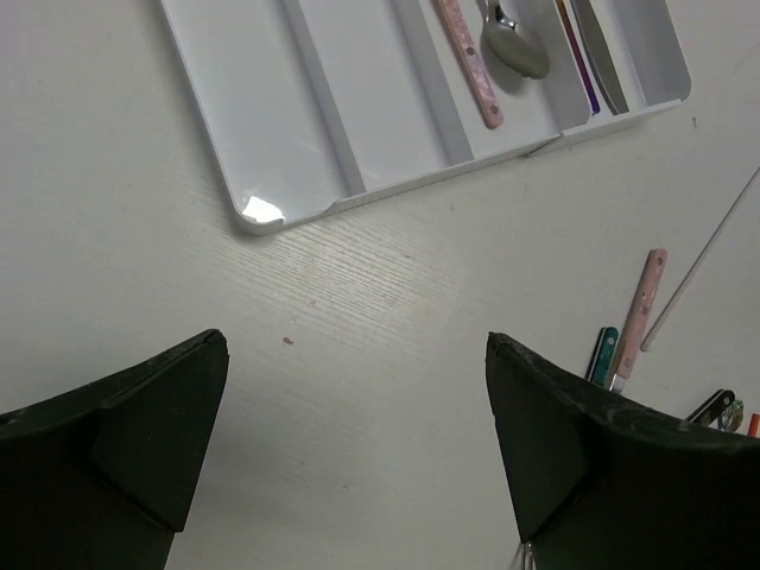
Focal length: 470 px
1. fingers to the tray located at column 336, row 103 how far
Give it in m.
0.224
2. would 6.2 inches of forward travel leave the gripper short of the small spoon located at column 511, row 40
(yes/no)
yes
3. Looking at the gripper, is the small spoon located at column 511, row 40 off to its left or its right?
right
